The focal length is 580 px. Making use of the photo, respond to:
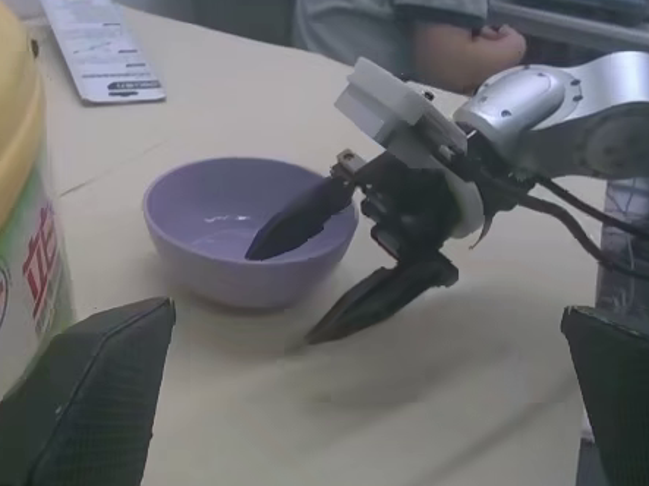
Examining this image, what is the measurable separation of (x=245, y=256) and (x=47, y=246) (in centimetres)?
17.3

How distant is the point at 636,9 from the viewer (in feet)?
3.971

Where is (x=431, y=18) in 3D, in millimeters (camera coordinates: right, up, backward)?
(171, 362, -958)

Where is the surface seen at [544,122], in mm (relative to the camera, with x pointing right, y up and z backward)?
(118, 65, -316)

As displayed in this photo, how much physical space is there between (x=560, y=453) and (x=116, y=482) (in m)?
0.303

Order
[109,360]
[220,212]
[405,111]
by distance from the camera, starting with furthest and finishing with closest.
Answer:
[220,212] → [405,111] → [109,360]

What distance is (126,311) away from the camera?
91 mm

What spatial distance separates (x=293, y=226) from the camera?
0.356 meters

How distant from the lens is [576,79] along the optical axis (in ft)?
1.058

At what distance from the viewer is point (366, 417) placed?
322 mm

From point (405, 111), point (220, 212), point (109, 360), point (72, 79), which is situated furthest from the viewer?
point (72, 79)

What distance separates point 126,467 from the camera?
7.8 centimetres

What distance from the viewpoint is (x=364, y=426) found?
1.040ft

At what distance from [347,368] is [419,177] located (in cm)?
12.3

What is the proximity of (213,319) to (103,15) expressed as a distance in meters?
0.667

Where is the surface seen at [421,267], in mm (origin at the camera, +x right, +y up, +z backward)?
(53, -14, -323)

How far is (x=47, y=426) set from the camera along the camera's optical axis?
0.195ft

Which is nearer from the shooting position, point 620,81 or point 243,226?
point 620,81

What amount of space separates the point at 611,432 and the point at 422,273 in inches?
9.50

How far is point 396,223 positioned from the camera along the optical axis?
32.4 centimetres

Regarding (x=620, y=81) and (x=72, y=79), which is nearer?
(x=620, y=81)

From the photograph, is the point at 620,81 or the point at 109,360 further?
the point at 620,81

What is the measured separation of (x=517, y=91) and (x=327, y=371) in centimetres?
19.3
